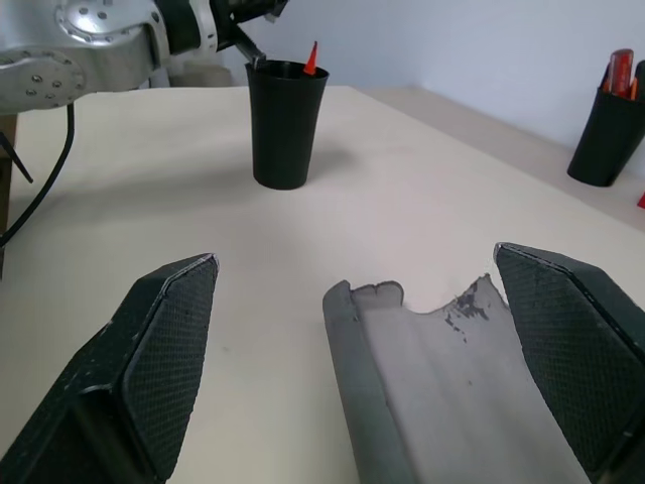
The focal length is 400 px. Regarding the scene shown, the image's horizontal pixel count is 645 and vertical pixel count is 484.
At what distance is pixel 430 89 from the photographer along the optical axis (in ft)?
2.87

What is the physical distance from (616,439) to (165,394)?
2.84 inches

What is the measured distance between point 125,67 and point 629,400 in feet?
1.07

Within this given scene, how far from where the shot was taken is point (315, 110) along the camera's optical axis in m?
0.40

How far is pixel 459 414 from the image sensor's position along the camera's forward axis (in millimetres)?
228

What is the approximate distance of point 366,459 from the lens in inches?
7.01

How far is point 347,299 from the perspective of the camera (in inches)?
9.86

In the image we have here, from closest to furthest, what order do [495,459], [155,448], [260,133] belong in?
[155,448]
[495,459]
[260,133]

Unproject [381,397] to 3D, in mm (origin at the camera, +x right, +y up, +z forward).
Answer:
(31, -78, 198)

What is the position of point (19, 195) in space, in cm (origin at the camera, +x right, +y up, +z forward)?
(-26.7, 4.1, 35.1)

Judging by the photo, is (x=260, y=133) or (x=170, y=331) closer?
(x=170, y=331)

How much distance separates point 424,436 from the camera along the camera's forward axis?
0.702 feet

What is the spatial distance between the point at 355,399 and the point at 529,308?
13.9cm

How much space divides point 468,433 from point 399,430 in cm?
4.0

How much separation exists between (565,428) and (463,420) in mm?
171

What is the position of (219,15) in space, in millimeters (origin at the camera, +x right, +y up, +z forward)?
(-79, 178, 311)

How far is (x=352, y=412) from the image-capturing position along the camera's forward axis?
20.2 centimetres

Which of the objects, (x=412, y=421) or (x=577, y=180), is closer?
(x=412, y=421)

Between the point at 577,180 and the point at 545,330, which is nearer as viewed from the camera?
the point at 545,330

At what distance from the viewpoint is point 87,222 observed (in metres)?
0.33

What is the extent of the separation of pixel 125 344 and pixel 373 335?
224 mm

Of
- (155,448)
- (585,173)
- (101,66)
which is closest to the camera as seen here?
(155,448)

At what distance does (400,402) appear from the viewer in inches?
9.03
